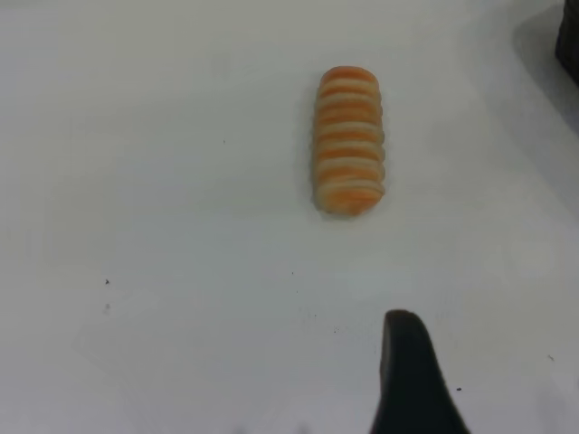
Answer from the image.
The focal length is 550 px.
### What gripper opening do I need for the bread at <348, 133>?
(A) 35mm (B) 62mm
(B)

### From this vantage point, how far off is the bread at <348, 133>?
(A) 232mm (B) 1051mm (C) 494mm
(C)

